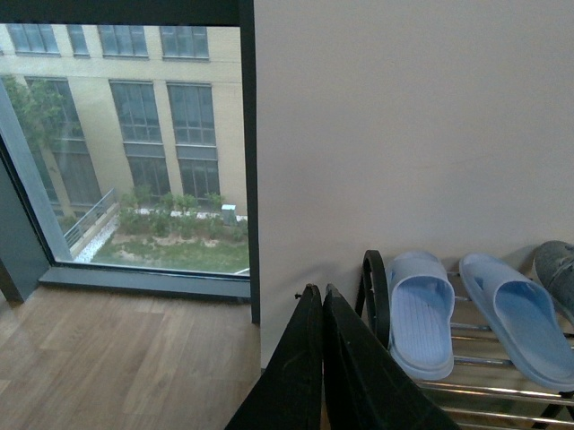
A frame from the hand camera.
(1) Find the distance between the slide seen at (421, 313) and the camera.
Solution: 20.4 inches
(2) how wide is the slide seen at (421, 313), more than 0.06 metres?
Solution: yes
